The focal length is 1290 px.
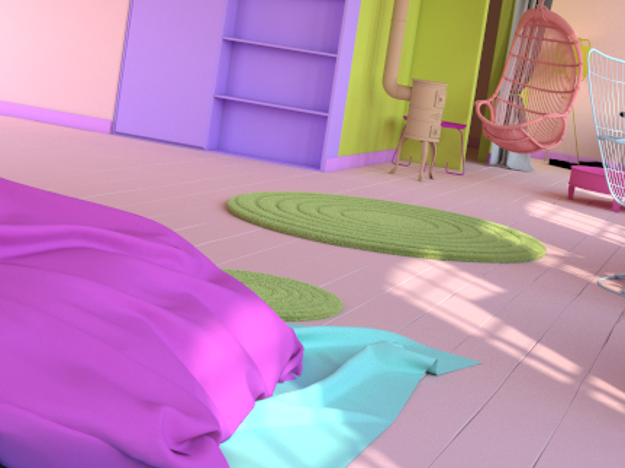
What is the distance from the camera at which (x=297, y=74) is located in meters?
10.5

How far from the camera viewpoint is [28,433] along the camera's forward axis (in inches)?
108

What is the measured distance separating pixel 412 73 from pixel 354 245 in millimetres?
5644

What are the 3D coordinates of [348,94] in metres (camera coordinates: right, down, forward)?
(0.29, -1.13, 10.47)

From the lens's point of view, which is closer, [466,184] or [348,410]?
[348,410]

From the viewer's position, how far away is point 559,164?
14.3 meters

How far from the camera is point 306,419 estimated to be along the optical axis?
369cm

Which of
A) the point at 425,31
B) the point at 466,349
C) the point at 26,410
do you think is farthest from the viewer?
the point at 425,31

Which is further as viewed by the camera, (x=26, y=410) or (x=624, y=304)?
(x=624, y=304)

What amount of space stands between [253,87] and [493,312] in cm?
536

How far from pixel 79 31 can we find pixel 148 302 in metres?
7.73

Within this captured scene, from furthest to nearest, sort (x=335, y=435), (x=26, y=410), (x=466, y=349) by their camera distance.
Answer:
(x=466, y=349)
(x=335, y=435)
(x=26, y=410)

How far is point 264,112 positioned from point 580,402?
21.6 feet

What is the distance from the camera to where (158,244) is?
3.89 meters

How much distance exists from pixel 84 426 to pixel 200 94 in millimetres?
7829

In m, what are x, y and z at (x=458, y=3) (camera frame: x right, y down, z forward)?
(1.37, -2.17, 11.93)

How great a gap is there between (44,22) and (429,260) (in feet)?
17.6

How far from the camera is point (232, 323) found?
12.7 feet

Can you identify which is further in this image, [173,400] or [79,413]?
[173,400]

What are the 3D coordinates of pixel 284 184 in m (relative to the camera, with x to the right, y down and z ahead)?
(-0.19, -0.35, 9.09)

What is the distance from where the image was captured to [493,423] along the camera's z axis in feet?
12.9

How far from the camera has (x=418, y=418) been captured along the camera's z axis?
12.8 ft

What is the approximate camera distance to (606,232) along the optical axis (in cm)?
898
